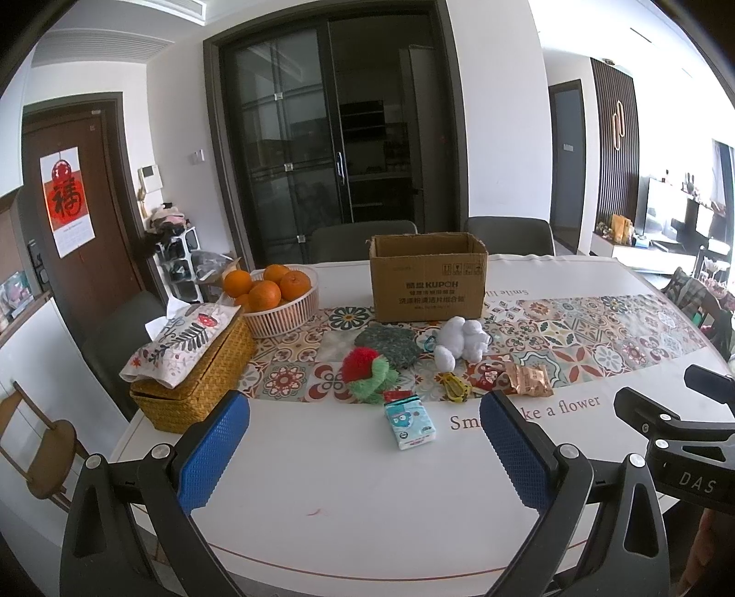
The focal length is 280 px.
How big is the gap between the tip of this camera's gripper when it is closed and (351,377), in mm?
301

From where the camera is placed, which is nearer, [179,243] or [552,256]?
[552,256]

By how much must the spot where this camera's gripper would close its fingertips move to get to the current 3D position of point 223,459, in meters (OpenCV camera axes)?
(-0.050, 0.018, -0.048)

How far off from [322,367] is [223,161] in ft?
5.551

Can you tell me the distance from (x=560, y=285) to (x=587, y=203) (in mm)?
2653

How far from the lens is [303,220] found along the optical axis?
181.7 cm

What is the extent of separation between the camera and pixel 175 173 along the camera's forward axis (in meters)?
1.531

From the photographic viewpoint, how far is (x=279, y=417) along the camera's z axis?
0.420 metres

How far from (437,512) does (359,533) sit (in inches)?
3.75

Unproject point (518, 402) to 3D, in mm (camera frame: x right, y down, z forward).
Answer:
(245, 144, 384)

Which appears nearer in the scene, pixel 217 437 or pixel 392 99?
pixel 217 437

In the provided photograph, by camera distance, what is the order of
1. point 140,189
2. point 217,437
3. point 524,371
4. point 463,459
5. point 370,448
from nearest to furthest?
1. point 217,437
2. point 463,459
3. point 370,448
4. point 524,371
5. point 140,189

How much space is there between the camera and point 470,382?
439mm

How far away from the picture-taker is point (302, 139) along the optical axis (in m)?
1.516

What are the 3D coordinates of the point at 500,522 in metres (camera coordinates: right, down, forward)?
(0.161, 0.249, 0.237)

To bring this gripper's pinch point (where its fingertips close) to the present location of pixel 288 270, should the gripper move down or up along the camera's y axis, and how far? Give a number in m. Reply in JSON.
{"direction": "up", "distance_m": 0.131}

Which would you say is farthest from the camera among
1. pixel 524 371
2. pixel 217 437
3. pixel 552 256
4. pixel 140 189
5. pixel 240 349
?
pixel 140 189

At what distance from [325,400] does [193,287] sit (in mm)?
1813

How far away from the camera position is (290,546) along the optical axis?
24.0 centimetres

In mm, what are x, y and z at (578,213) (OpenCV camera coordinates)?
(2495, -1151, 2450)

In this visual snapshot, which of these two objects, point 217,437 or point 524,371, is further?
point 524,371

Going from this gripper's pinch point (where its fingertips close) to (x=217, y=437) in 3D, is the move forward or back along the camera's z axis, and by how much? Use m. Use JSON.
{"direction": "back", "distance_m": 0.049}

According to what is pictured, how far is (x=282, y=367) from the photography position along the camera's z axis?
525 mm

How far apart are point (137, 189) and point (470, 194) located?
7.322 feet

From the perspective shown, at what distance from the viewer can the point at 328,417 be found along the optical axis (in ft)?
1.357

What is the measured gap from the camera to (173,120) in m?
1.307

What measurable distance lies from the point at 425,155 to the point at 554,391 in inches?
67.09
